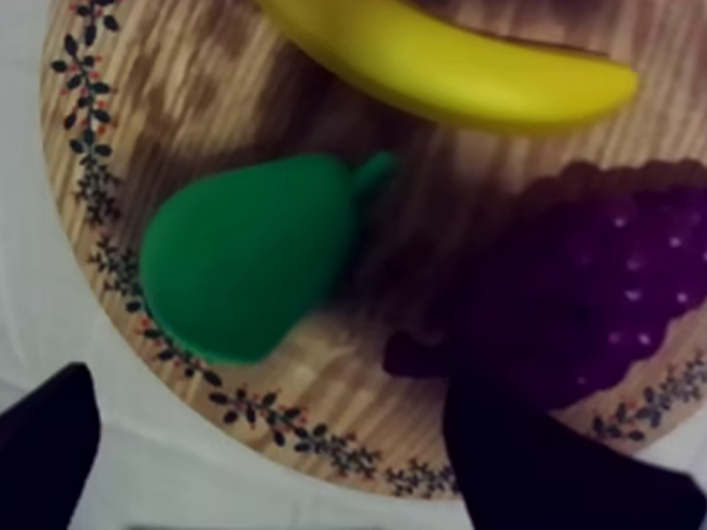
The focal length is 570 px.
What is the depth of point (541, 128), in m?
0.155
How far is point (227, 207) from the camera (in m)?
0.171
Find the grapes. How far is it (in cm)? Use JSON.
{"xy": [622, 272], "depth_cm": 14.4}
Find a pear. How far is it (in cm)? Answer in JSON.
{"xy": [247, 257], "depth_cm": 17.0}
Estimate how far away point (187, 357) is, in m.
0.234
